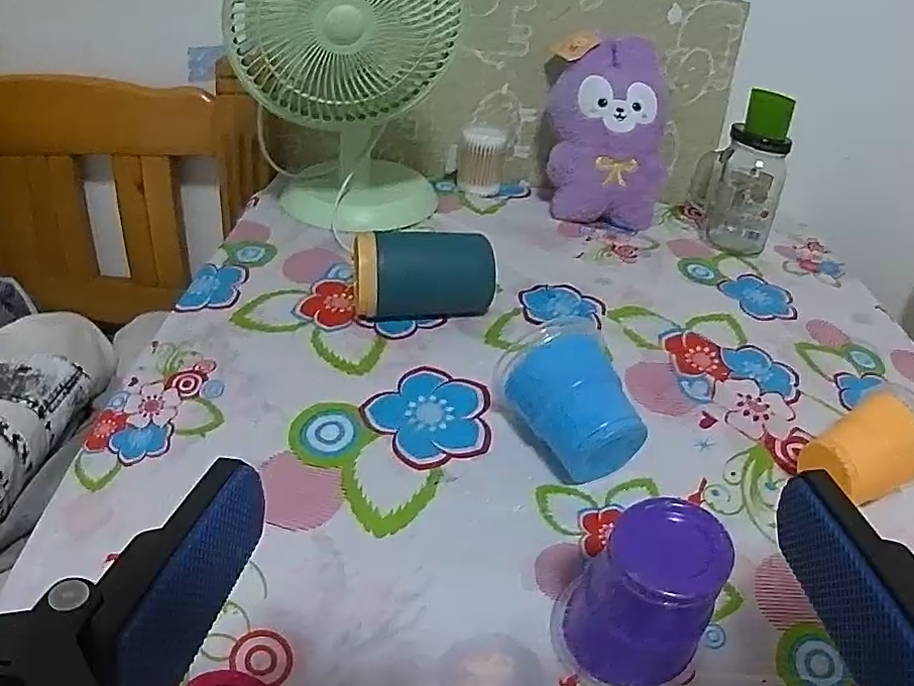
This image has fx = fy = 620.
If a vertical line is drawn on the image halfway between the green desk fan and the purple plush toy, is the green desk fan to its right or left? left
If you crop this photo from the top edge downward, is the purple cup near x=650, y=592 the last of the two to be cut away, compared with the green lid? yes
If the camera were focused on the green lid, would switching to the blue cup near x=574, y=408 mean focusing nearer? yes
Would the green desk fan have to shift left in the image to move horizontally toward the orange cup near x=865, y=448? no
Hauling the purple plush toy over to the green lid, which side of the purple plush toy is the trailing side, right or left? left
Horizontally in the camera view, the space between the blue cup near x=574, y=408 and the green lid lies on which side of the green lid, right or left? left
